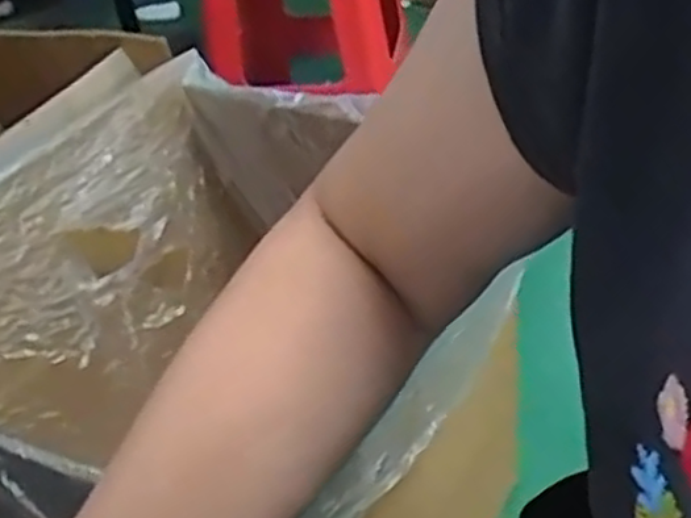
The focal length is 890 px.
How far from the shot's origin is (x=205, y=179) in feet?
3.170

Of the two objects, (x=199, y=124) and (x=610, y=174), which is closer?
(x=610, y=174)

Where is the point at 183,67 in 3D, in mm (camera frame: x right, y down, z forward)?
(-166, -198, 934)

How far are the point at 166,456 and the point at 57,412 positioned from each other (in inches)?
21.97

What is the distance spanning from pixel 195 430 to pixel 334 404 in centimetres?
5.8

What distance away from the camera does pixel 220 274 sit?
3.190 feet

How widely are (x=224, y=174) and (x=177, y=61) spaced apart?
12.9 cm

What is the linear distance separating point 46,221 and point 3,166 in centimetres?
6.0

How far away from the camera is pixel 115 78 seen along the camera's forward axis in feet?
3.371

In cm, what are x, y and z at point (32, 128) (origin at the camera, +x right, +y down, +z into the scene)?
(-29.9, -12.6, 88.4)

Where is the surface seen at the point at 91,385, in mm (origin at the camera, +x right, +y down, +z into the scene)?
(-229, 115, 835)

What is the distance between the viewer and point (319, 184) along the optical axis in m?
0.374

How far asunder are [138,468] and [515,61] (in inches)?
7.07

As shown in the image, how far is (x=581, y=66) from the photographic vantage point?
248mm

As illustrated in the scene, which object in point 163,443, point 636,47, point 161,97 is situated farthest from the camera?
point 161,97

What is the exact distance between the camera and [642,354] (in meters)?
0.265

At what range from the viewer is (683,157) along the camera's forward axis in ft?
0.753

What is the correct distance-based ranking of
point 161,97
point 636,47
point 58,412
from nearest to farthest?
point 636,47 < point 58,412 < point 161,97

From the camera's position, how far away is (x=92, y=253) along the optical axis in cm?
84.2

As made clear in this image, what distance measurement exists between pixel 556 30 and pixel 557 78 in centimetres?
1.4

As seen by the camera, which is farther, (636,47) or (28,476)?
(28,476)

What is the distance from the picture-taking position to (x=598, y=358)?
0.296 m

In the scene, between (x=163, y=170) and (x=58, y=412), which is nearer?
(x=58, y=412)
